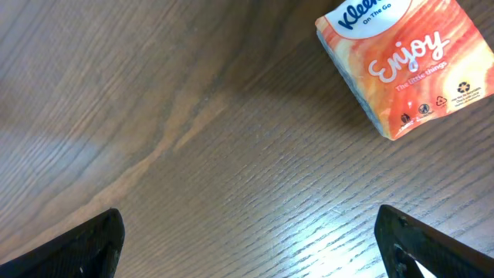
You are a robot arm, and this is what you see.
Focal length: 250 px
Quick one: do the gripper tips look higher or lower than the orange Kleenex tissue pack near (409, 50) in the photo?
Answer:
lower
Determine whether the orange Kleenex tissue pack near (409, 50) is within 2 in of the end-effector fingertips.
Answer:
no
